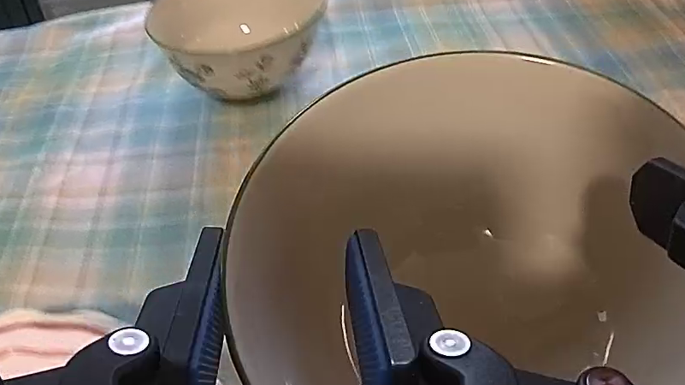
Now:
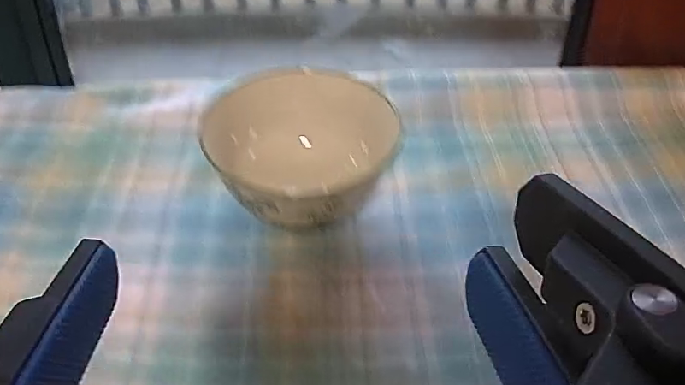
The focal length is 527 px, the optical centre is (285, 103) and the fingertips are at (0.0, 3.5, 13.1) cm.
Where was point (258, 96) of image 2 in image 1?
out of view
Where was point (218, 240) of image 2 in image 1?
[172, 122]
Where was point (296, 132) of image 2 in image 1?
[237, 21]
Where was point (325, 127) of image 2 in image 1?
[263, 15]
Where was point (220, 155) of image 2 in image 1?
[164, 36]
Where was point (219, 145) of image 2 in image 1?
[164, 29]
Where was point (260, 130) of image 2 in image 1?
[204, 22]
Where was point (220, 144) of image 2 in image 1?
[165, 29]
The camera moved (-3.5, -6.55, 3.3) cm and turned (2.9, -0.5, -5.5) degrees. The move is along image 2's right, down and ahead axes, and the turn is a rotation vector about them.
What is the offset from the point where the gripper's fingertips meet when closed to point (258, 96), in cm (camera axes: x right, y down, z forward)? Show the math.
In image 1: out of view, so can't triangulate
Depth by eye ≈ 36.3 cm
Right of the camera = (x - centre x) * depth / focal length = (258 - 285) * 36.3 / 527 = -1.9 cm
Down from the camera = (y - centre y) * depth / focal length = (96 - 103) * 36.3 / 527 = -0.5 cm
From the fingertips = (right, down, depth) - fingertips = (-1.9, -0.5, 36.3) - (0.0, 3.5, 13.1) = (-1.9, -4.0, 23.2) cm
Between the fingers? no
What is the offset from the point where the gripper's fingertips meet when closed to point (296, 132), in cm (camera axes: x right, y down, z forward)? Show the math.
In image 1: (237, 21)
Lens distortion: small
With the camera's turn undone = (237, 21) rotated by (-2.9, 0.5, 5.5) degrees = (249, 44)
Parallax in y = 44 - 132 = -88 px
Pixels from centre = 44 - 103 = -59 px
Depth = (focal length * move down - pixels from centre * move ahead) / parallax = (527 * (-6.55) - (-59) * 3.3) / (-88) = (-3451.85 - (-194.7)) / (-88) = -3257.15 / (-88) = 37.0 cm
Right of the camera = (x - centre x) * depth / focal length = (296 - 285) * 37.0 / 527 = 0.8 cm
Down from the camera = (y - centre y) * depth / focal length = (132 - 103) * 37.0 / 527 = 2.0 cm
From the fingertips = (right, down, depth) - fingertips = (0.8, 2.0, 37.0) - (0.0, 3.5, 13.1) = (0.8, -1.5, 23.9) cm
Between the fingers? no
